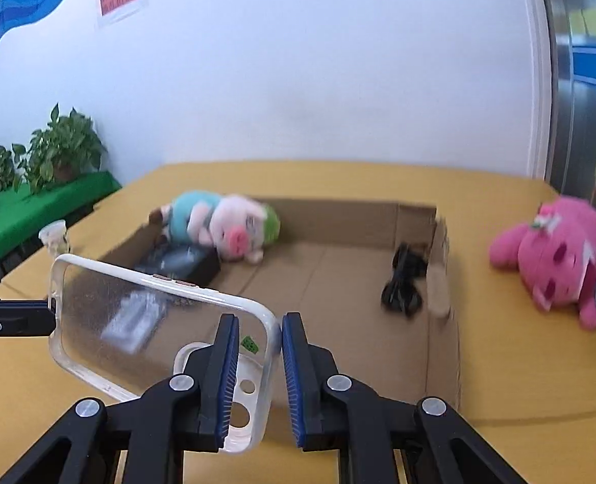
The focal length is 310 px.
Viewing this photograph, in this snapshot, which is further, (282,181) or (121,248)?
(282,181)

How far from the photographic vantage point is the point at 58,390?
0.275 metres

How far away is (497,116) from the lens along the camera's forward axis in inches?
29.32

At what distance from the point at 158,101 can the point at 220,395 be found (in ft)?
3.921

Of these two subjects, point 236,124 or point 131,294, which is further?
point 236,124

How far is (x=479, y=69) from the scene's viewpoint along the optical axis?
2.267 ft

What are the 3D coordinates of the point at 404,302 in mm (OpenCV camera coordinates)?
(134, 74, 373)

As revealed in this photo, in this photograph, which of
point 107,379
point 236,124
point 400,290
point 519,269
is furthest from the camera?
point 236,124

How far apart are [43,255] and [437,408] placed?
824mm

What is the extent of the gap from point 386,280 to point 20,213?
1.342 meters

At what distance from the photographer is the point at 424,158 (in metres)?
0.884

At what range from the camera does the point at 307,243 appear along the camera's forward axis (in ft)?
1.757

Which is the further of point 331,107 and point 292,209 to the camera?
point 331,107

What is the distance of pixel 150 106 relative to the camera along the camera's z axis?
1.024 metres

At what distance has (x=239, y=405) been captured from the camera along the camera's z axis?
0.429 feet

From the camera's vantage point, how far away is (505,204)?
631 millimetres

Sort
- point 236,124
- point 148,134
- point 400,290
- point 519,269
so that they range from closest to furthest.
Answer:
point 400,290, point 519,269, point 236,124, point 148,134

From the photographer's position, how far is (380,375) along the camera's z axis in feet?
0.981

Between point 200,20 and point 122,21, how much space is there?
37.2cm

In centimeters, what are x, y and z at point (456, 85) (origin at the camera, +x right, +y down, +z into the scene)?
(47.0, -44.1, 74.0)

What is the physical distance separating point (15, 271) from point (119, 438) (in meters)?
0.769

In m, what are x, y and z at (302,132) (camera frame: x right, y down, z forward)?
(0.019, -0.342, 0.950)

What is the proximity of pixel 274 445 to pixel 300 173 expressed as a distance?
73.6 centimetres
